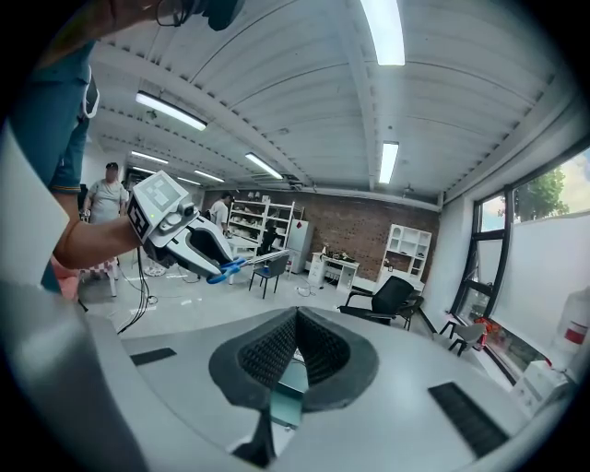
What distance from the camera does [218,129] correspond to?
254.2cm

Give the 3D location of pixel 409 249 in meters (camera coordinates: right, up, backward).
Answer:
(3.204, -0.305, -3.290)

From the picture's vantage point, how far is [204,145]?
3.326m

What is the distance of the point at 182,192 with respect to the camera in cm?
19.2

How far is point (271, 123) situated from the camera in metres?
2.274

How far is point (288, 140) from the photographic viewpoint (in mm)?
2784

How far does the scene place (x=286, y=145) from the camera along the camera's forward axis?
298.8cm

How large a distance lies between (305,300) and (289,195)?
408.6cm

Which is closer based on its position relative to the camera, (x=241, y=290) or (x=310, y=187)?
(x=241, y=290)

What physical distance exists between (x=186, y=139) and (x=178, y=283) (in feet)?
12.992

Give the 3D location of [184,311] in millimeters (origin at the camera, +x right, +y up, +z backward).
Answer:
(-1666, -1090, -1624)

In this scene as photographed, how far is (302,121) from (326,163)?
156.7cm

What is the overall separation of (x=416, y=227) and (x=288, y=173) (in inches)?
178.51

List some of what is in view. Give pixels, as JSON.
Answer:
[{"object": "box", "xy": [288, 378]}]

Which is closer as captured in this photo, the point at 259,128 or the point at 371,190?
the point at 259,128

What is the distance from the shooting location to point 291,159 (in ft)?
12.138

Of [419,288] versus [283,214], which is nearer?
[419,288]

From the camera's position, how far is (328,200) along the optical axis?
187.07 inches
